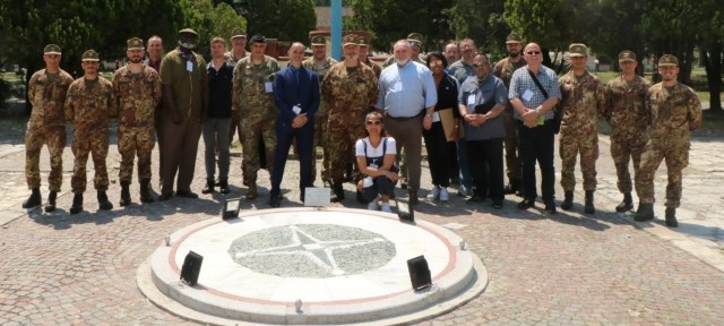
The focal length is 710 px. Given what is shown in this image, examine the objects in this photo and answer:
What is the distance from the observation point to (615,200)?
9.23 m

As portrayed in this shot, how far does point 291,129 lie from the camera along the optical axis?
8.41 metres

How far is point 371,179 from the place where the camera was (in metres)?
8.09

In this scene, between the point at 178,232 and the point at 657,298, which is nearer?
the point at 657,298

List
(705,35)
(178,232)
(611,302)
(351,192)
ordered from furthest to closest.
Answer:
(705,35) > (351,192) > (178,232) > (611,302)

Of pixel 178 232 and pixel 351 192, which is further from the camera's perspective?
pixel 351 192

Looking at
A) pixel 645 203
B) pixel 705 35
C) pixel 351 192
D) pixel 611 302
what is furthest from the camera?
pixel 705 35

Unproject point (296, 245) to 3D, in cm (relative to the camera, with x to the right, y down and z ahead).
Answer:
(-58, 73, 635)

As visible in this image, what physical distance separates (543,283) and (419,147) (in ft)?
9.82

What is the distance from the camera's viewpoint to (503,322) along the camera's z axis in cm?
495

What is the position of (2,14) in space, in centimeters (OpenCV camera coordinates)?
(-898, -372, 1777)

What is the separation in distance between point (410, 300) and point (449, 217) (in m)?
3.16

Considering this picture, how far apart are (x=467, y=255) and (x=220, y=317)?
226 cm

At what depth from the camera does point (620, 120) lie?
27.1 feet

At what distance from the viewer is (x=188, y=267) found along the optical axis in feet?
17.4

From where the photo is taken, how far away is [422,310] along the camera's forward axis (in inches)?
200

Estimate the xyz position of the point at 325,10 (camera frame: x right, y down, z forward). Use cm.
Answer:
(-401, -1660, 7756)

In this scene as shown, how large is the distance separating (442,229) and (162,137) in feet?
13.0

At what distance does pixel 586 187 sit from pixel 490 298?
3433mm

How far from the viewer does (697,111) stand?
24.9 feet

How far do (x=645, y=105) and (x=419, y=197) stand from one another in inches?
116

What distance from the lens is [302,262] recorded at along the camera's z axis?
19.2 ft

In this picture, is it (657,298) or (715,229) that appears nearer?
(657,298)
